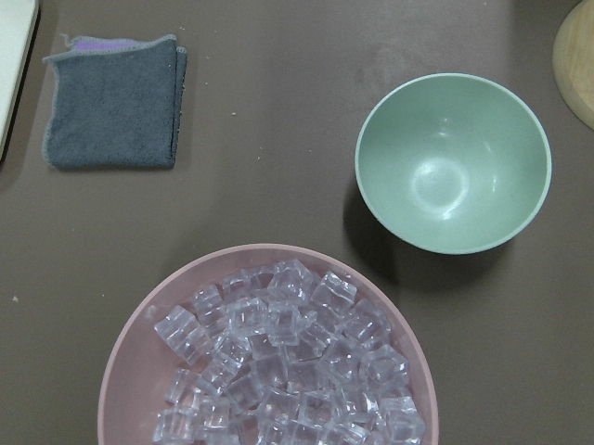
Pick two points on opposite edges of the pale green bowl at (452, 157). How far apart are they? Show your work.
True size ≈ 13.4 cm
Edge pixels: (355, 163), (550, 163)
Size in the image = 550 - 355 = 195 px
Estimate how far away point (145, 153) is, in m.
0.39
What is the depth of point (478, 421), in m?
0.32
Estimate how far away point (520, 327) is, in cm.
33.0
